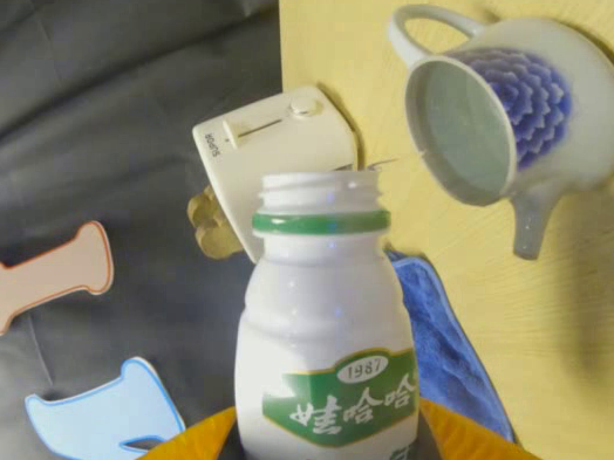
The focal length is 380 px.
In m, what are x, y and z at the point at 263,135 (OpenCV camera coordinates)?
(-0.047, -0.116, 0.389)

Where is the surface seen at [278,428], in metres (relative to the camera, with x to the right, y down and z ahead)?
(-0.008, 0.062, 0.089)

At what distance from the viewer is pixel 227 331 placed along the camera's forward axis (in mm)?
547

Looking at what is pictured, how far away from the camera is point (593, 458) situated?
0.582 feet

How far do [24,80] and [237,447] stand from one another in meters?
0.851

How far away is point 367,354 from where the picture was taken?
3.40 inches

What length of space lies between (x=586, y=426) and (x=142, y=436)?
0.596 m

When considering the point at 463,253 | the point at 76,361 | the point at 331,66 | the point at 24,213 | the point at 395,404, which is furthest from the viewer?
the point at 24,213

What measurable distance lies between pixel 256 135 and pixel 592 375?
1.286 feet

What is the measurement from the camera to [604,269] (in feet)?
0.484

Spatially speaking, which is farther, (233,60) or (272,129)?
(233,60)

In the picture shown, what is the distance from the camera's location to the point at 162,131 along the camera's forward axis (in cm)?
69.3

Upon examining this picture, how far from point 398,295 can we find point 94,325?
0.616 m

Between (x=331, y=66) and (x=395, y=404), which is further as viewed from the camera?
(x=331, y=66)

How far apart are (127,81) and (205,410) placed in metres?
0.736

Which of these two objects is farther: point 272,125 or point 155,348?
point 155,348

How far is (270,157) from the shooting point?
0.378 metres

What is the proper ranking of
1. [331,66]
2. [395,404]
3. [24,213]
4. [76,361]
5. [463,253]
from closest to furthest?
[395,404] → [463,253] → [331,66] → [76,361] → [24,213]

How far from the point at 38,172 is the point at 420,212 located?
31.31 inches

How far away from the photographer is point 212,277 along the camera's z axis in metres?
0.582

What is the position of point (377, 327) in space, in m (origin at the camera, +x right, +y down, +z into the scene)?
(0.018, 0.028, 0.090)

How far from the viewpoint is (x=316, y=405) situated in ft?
0.274

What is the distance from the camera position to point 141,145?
2.242 ft
